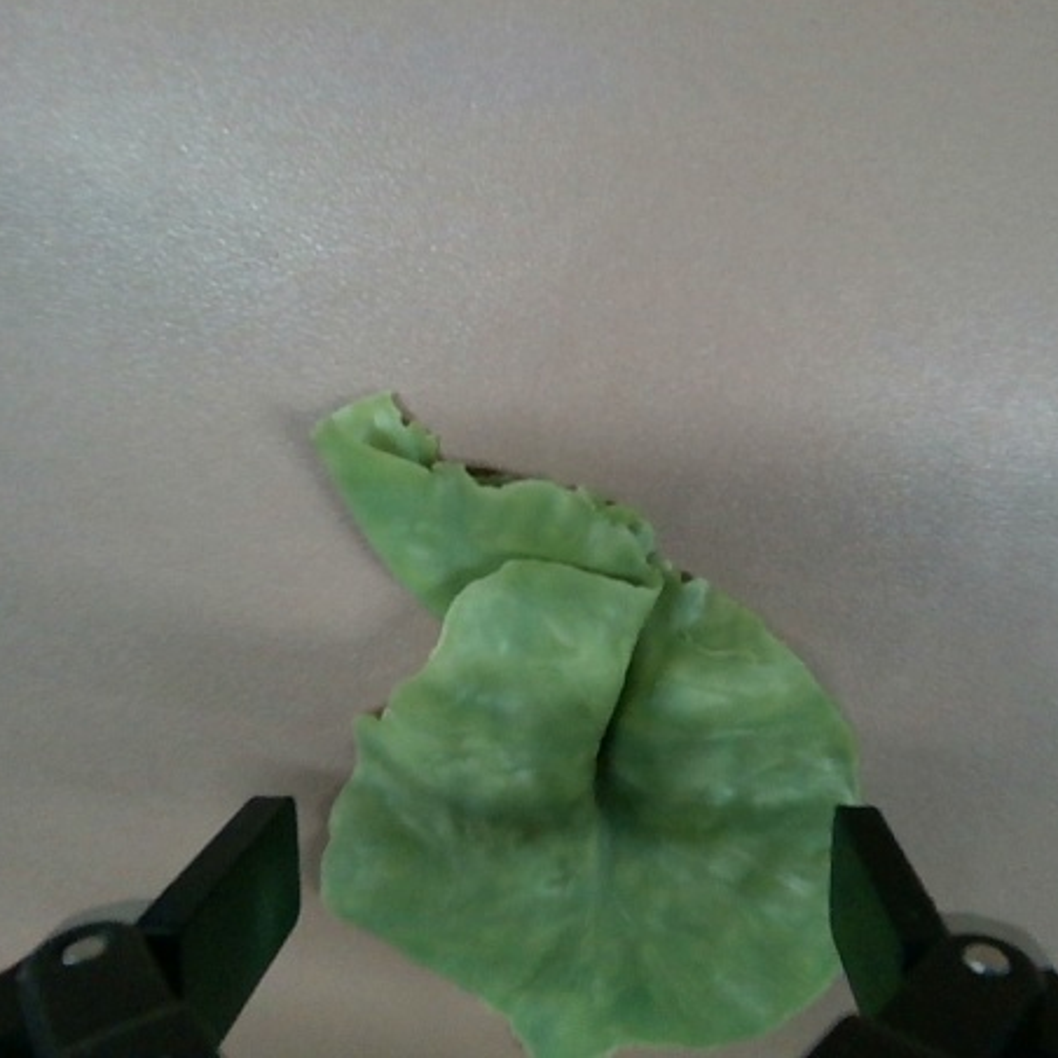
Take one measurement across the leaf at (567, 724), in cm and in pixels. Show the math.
True span ~ 9.6 cm
Endpoints: (356, 728), (843, 721)
Span in pixels = sqrt((843 - 356)**2 + (728 - 721)**2) = 487 px
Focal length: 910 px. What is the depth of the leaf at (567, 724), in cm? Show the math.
Depth = focal length * true span / span in pixels = 910 * 9.6 / 487 = 17.9 cm
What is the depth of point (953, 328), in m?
0.178
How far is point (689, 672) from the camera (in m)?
0.177
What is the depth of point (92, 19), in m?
0.155
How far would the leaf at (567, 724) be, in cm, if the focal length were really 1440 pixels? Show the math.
Depth = focal length * true span / span in pixels = 1440 * 9.6 / 487 = 28.4 cm
